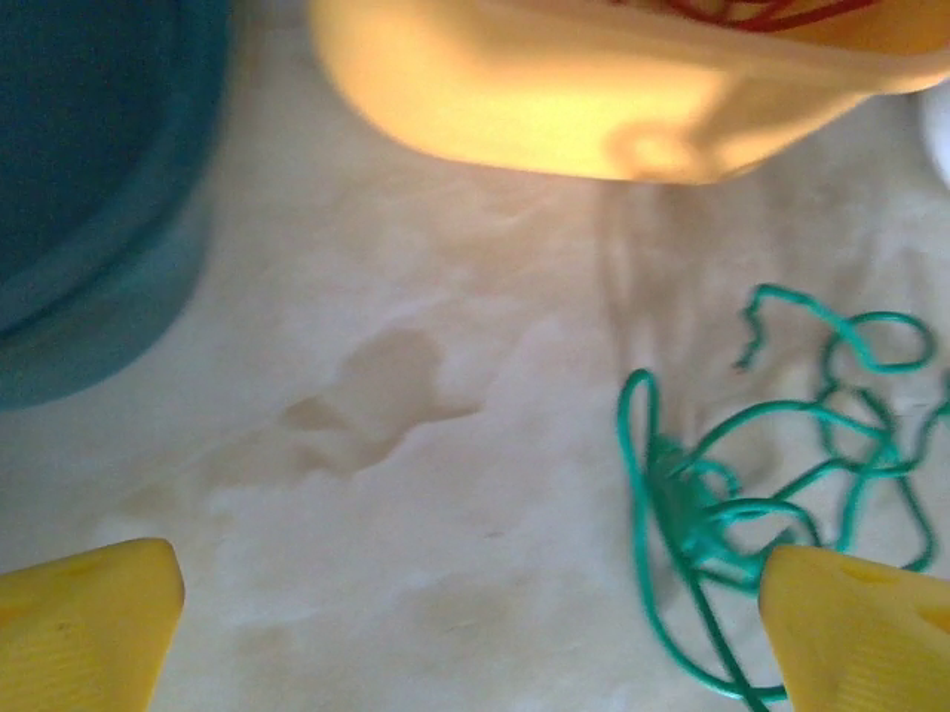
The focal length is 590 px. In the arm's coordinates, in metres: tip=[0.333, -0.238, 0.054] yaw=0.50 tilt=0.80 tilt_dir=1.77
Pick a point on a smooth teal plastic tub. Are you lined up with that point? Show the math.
Smooth teal plastic tub: pixel (110, 85)
Spot straight below the gripper: (417, 564)
Error right in the picture: about -0.078 m
Error up in the picture: about 0.104 m
Picture right, in the arm's axes = (cos(yaw), sin(yaw)) = (cos(0.50), sin(0.50)) = (0.878, 0.479)
Picture up, in the arm's axes = (-sin(yaw), cos(yaw)) = (-0.479, 0.878)
Move = error right * picture right + error up * picture up = -0.078 * (0.878, 0.479) + 0.104 * (-0.479, 0.878) = (-0.118, 0.054) m
Target = tip + move = (0.333, -0.238) + (-0.118, 0.054) = (0.215, -0.184) m
Length of the move = sqrt((-0.118)^2 + 0.054^2) = 0.130 m
Lined up (within 0.02 m)? 0.130 >= 0.02, so no
